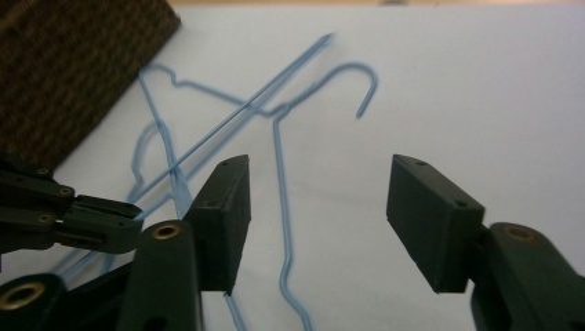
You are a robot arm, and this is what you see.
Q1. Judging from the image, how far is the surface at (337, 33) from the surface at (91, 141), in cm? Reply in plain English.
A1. Straight-line distance, the surface at (337, 33) to the surface at (91, 141): 29.9 cm.

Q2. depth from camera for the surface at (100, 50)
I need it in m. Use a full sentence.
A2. The distance from the camera to the surface at (100, 50) is 0.335 m.

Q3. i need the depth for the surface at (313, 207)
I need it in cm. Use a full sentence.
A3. The surface at (313, 207) sits 22.3 cm from the camera.

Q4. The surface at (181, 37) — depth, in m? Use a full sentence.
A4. The surface at (181, 37) lies at roughly 0.397 m from the camera.

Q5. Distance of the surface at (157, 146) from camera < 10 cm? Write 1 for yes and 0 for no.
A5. 0

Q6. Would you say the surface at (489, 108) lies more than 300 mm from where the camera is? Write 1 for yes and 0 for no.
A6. 0

